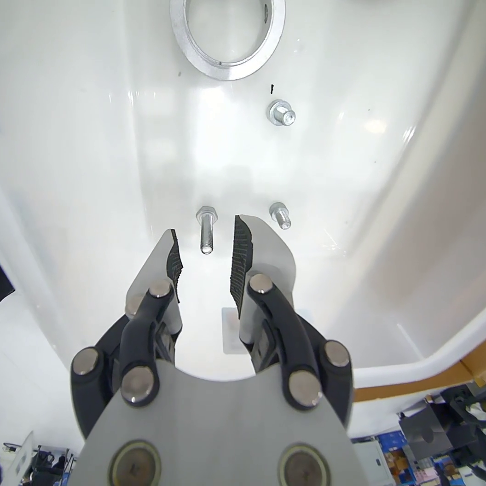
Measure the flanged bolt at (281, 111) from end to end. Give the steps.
True size ≈ 1.4 cm
Edge pixels: (281, 100), (281, 125)
Size in the image = 125 − 100 = 25 px
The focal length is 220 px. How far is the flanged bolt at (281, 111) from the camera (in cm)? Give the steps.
Distance = focal length × true size ÷ size in the image = 220 × 1.4 ÷ 25 = 12.3 cm
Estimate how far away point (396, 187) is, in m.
0.153
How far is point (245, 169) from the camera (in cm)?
14.2
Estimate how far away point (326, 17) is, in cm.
9.8
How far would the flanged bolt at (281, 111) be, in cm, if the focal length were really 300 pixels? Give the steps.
Distance = focal length × true size ÷ size in the image = 300 × 1.4 ÷ 25 = 16.8 cm
